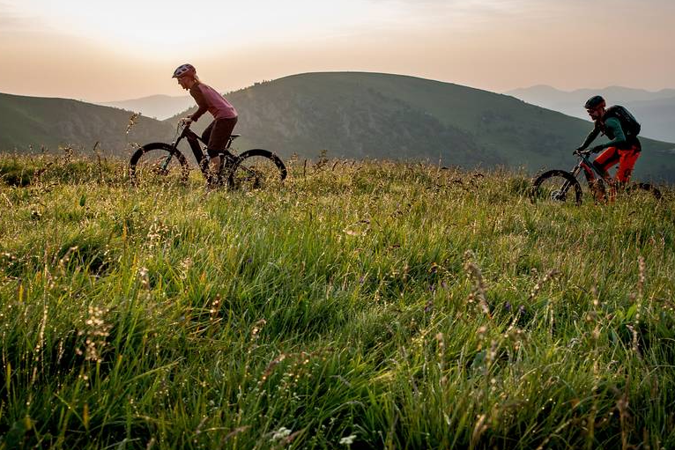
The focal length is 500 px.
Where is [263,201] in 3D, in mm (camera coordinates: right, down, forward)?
(-985, -320, 7044)

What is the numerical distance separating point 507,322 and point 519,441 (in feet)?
5.56

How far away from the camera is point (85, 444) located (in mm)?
2160

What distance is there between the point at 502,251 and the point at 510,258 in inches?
13.4

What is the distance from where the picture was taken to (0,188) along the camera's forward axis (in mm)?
8242

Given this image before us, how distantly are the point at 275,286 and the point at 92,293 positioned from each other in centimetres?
120

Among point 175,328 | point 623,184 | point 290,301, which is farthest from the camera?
point 623,184

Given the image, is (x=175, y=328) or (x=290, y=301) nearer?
(x=175, y=328)

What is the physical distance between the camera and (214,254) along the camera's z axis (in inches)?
168

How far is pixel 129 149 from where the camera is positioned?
10.2 metres

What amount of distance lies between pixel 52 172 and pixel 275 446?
37.3 ft

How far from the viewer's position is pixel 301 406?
245 centimetres

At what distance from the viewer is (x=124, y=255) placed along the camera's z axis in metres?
4.08

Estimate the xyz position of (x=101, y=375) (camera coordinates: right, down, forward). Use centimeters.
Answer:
(-118, 77, 270)

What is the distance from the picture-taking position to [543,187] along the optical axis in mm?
10510

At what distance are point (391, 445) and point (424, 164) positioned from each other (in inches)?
509

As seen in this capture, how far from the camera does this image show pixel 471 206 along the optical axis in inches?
299

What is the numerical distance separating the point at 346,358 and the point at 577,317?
196 centimetres

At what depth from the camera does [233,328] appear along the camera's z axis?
3.34 metres

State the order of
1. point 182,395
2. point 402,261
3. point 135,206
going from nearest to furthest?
1. point 182,395
2. point 402,261
3. point 135,206

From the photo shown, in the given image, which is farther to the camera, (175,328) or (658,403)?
(175,328)

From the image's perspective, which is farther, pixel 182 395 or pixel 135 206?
pixel 135 206

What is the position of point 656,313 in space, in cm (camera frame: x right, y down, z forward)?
(242, 68, 350)
